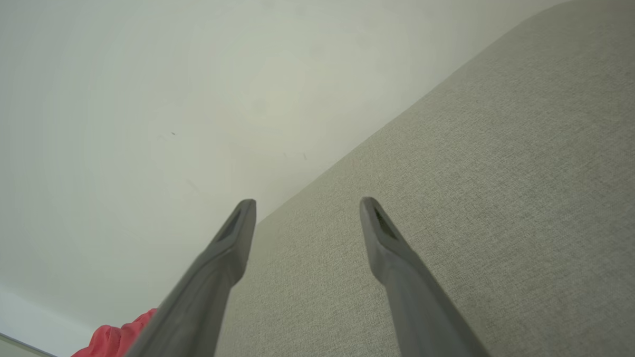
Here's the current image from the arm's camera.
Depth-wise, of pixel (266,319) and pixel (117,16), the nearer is pixel (266,319).
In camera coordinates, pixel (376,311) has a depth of 0.200 m.
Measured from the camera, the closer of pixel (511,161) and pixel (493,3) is pixel (511,161).
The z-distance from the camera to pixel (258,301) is 0.315 m.
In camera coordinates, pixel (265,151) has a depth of 0.627 m.
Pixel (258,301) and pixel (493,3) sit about 0.653 m from each other.
